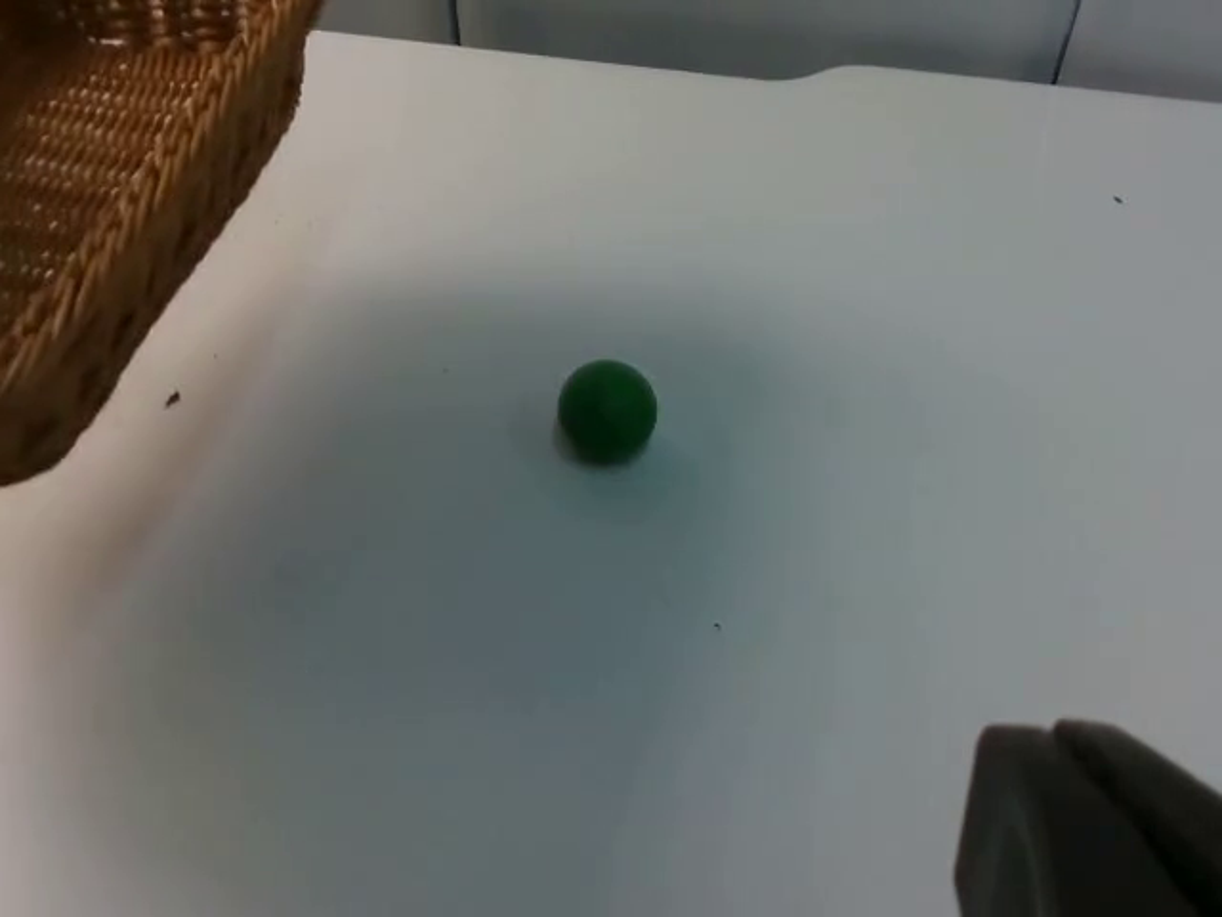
the ball width estimate	43 mm.
